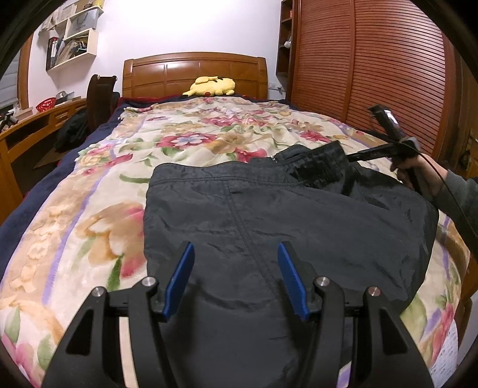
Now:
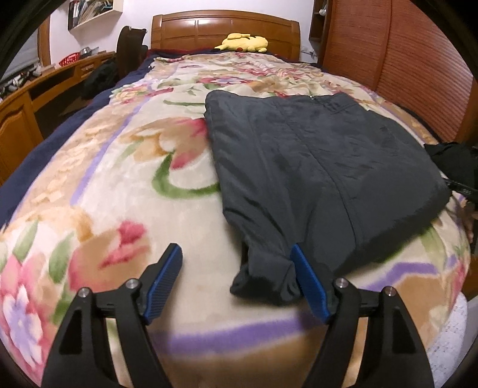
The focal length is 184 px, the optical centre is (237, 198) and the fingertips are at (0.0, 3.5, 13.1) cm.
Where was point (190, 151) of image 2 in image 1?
[138, 255]
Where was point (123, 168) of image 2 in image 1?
[80, 271]
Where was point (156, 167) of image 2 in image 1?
[108, 274]
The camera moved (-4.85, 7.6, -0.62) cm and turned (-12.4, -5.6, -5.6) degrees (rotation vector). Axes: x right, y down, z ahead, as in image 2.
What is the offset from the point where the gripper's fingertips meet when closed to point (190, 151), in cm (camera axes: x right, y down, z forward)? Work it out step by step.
In image 1: (138, 255)
Lens distortion: too large to triangulate
Depth ≈ 22.7 cm
Right of the camera ≈ -6.1 cm
Down from the camera ≈ -6.1 cm
From the fingertips = (right, down, depth) - fingertips = (-6.1, -6.1, 22.7) - (0.0, 3.5, 13.1) = (-6.1, -9.6, 9.6) cm
Between the fingers? no
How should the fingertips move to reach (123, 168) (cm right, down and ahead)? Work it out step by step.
In image 1: (80, 271)
Lens distortion: too large to triangulate
Depth ≈ 19.8 cm
Right of the camera ≈ -14.4 cm
Down from the camera ≈ -3.8 cm
From the fingertips = (right, down, depth) - fingertips = (-14.4, -3.8, 19.8) - (0.0, 3.5, 13.1) = (-14.4, -7.3, 6.7) cm
Between the fingers? no
